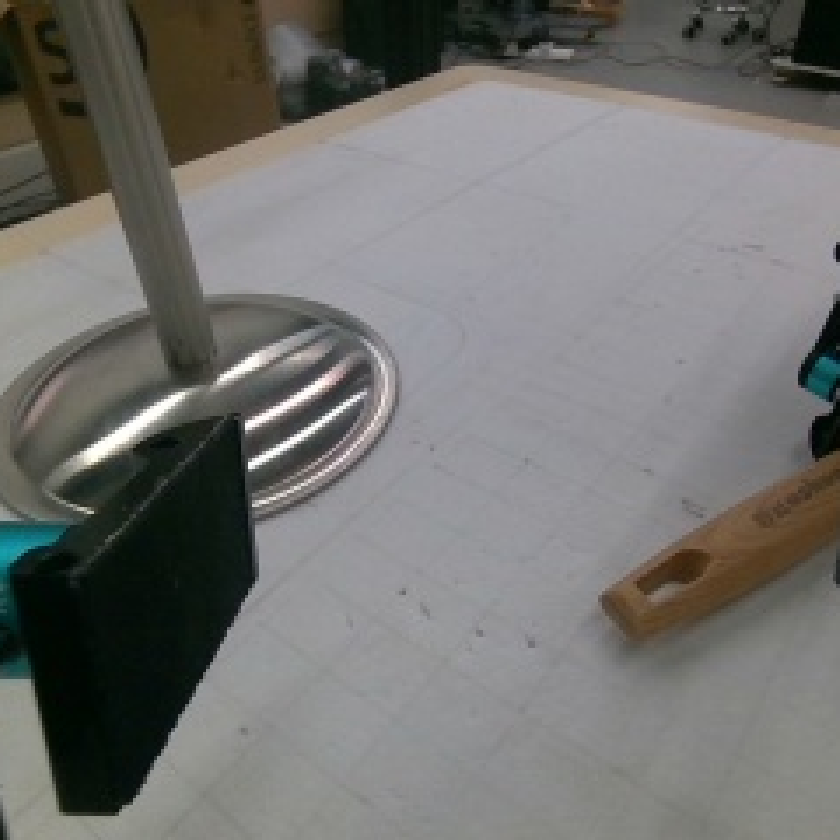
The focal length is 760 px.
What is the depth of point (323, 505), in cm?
24.6
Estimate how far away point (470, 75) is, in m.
0.726
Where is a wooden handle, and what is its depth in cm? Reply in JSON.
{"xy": [785, 523], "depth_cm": 21.4}
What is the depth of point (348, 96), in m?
2.313
